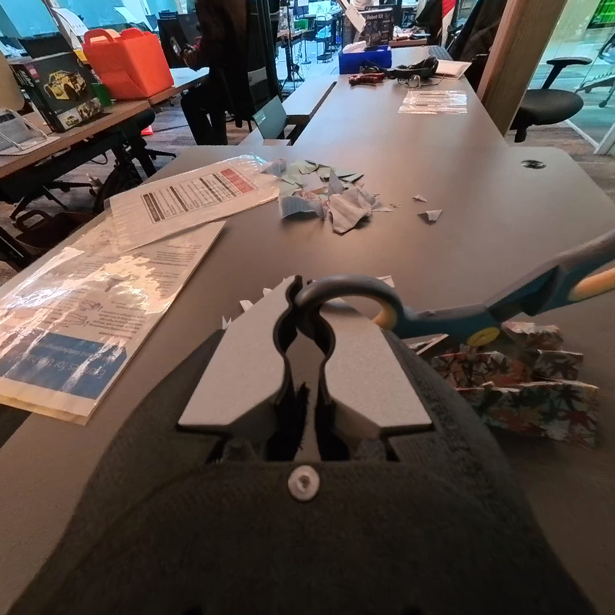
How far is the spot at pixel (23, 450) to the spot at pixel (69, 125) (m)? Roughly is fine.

1.89

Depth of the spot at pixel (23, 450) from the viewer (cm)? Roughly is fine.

20

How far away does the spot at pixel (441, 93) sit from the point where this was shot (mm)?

1018

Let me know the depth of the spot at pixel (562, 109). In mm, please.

1568

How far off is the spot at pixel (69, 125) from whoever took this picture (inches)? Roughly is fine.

54

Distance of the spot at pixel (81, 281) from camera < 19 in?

Yes.

